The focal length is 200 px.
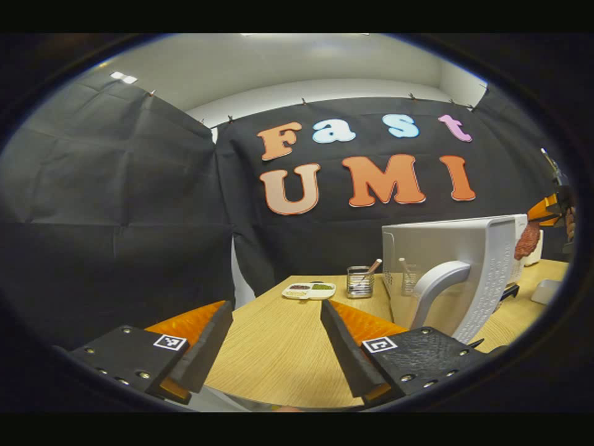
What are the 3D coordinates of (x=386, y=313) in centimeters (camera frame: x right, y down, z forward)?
(24.4, 26.5, 43.3)

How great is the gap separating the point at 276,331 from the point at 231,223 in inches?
36.87

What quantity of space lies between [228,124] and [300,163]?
26.66 inches

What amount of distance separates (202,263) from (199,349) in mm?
1007

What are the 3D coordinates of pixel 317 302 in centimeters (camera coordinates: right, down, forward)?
(7.2, 28.4, 57.9)

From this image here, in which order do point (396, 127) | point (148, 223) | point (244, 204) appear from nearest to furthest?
point (148, 223) → point (396, 127) → point (244, 204)

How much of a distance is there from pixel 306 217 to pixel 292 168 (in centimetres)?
32.4

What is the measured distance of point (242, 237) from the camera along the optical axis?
119.7cm

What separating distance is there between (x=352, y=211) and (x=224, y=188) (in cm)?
81.0

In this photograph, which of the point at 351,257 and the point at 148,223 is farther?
the point at 351,257

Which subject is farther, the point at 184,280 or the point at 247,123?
the point at 247,123

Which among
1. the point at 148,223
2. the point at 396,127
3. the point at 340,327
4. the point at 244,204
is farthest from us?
the point at 244,204

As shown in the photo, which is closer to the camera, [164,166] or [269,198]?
[164,166]

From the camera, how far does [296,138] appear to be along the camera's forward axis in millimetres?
1072

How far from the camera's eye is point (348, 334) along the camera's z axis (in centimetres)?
9.1

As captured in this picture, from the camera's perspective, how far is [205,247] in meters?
0.991

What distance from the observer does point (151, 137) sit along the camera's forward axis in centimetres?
71.4

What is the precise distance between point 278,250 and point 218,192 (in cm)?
57.1

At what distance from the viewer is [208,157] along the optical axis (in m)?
1.157

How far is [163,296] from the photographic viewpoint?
0.679 metres

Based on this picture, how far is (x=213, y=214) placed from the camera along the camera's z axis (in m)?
1.108

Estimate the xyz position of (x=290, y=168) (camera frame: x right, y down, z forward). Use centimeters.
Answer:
(-3.1, -35.1, 107.9)

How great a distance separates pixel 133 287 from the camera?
0.551 m
